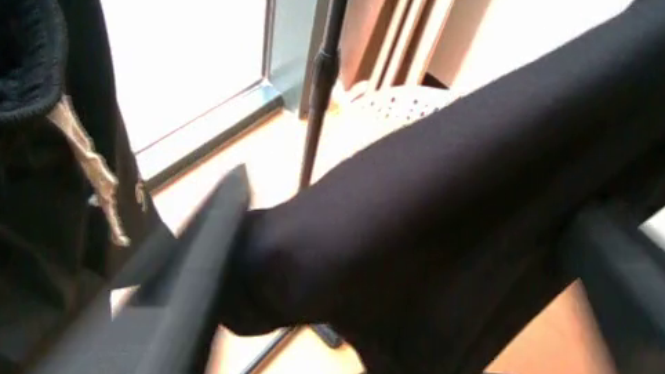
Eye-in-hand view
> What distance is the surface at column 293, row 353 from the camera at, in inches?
It's 45.5 inches away.
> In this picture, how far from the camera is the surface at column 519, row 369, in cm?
Close to 120.6 centimeters.
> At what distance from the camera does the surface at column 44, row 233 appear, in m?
The surface at column 44, row 233 sits about 0.271 meters away.
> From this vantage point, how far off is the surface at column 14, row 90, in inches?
That's 8.6 inches.
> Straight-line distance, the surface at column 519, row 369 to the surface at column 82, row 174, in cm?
125.8 centimeters
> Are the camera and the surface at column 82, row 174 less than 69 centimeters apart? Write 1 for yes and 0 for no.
1
